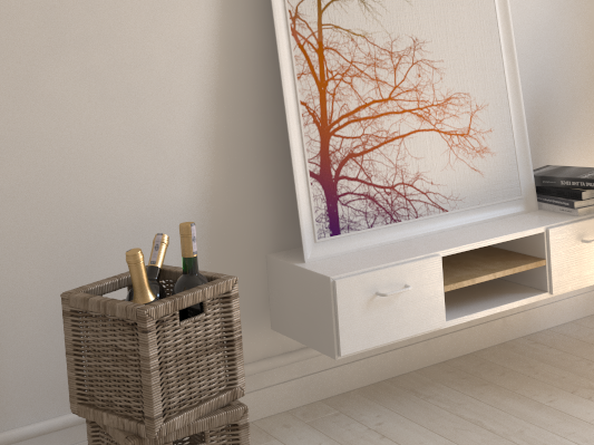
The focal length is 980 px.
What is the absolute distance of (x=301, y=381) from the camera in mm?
2890

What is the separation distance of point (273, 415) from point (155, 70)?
1.02m

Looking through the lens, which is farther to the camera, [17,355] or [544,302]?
[544,302]

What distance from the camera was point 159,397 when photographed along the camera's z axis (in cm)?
208

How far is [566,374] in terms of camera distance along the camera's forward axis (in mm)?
2986

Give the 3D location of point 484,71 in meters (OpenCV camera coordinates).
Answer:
(0.57, -0.46, 2.98)

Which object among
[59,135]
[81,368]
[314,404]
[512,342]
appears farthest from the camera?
[512,342]

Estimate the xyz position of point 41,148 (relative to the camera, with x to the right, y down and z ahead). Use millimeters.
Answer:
(-624, -179, 2410)

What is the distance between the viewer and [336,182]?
271 centimetres

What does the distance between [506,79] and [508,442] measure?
108 cm

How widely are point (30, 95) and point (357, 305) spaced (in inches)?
38.0

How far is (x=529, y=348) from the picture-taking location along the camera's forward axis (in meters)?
3.21

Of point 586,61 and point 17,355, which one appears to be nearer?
point 17,355

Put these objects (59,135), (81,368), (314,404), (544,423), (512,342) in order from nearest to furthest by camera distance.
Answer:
1. (81,368)
2. (59,135)
3. (544,423)
4. (314,404)
5. (512,342)

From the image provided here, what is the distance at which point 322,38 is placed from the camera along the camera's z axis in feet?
8.79

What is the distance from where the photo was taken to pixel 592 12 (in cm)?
333

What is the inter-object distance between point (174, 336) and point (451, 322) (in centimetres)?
91

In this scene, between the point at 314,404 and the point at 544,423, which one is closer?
the point at 544,423

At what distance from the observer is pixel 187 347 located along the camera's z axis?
215 cm

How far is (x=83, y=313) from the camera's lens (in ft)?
7.13

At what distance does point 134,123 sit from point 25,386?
687mm

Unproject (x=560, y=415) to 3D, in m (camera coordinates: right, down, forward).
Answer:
(0.69, 0.50, 2.71)

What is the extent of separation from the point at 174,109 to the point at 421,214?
2.59ft
